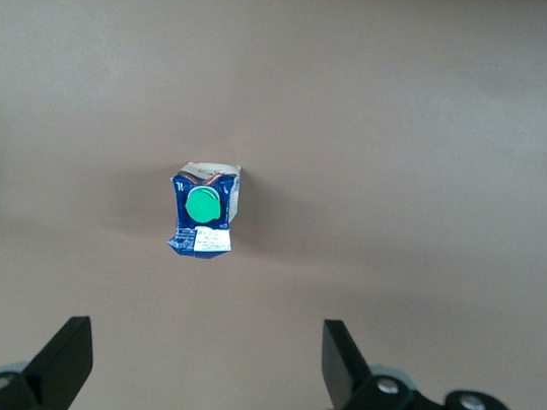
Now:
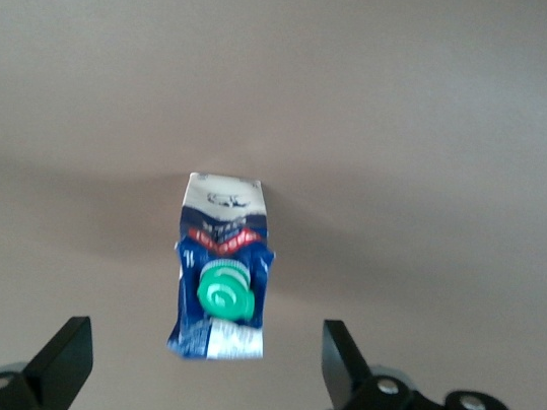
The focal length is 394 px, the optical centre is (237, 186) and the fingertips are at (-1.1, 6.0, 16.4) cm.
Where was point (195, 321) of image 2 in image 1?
[185, 227]
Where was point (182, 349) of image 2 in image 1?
[177, 244]
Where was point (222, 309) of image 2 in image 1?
[202, 216]
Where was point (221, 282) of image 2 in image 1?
[200, 197]
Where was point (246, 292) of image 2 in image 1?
[215, 202]
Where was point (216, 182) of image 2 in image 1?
[205, 164]
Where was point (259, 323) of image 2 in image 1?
[226, 225]
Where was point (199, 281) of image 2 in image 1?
[186, 199]
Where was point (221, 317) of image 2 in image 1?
[202, 223]
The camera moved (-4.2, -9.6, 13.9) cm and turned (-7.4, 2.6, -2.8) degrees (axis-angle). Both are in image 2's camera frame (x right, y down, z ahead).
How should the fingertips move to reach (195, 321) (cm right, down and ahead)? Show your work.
Match in image 1: (185, 227)
Lens distortion: small
Corrected for the turn = (185, 227) rotated by (7.4, -2.6, 2.8) degrees = (166, 173)
Disparity in y = 173 - 321 = -148 px
Pixels from centre = 173 - 186 = -13 px
Depth = (focal length · move down - pixels from centre · move ahead) / disparity = (394 · (-9.6) - (-13) · 13.9) / (-148) = (-3782.4 - (-180.7)) / (-148) = -3601.7 / (-148) = 24.3 cm
Right of the camera = (x - centre x) · depth / focal length = (195 - 237) · 24.3 / 394 = -2.6 cm
Down from the camera = (y - centre y) · depth / focal length = (321 - 186) · 24.3 / 394 = 8.3 cm
From the fingertips = (right, down, depth) - fingertips = (-2.6, 8.3, 24.3) - (-1.1, 6.0, 16.4) = (-1.5, 2.3, 7.9) cm
Would the fingertips close on that exact spot? no
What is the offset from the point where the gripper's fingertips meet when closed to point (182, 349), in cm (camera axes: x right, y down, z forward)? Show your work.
Match in image 1: (177, 244)
Lens distortion: small
Corrected for the turn = (177, 244) rotated by (7.4, -2.6, 2.8) degrees = (158, 190)
Disparity in y = 190 - 349 = -159 px
Pixels from centre = 190 - 186 = 4 px
Depth = (focal length · move down - pixels from centre · move ahead) / disparity = (394 · (-9.6) - 4 · 13.9) / (-159) = (-3782.4 - 55.6) / (-159) = -3838 / (-159) = 24.1 cm
Right of the camera = (x - centre x) · depth / focal length = (182 - 237) · 24.1 / 394 = -3.4 cm
Down from the camera = (y - centre y) · depth / focal length = (349 - 186) · 24.1 / 394 = 10.0 cm
From the fingertips = (right, down, depth) - fingertips = (-3.4, 10.0, 24.1) - (-1.1, 6.0, 16.4) = (-2.3, 4.0, 7.7) cm
Would the fingertips close on that exact spot? no
